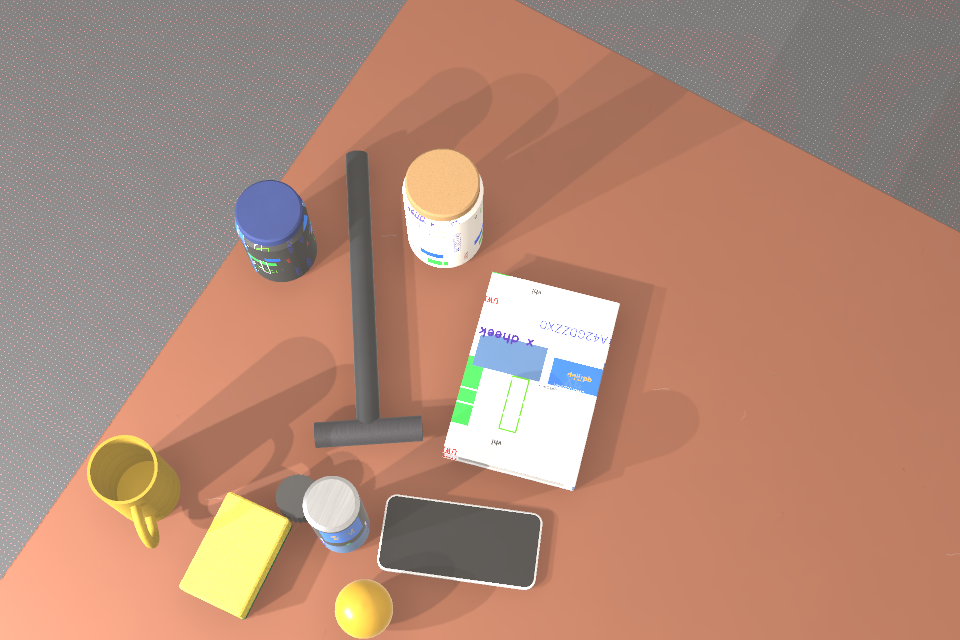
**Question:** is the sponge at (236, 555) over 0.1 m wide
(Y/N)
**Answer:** N

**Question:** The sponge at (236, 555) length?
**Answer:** 0.11 m

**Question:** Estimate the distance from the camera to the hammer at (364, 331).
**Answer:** 1.42 m

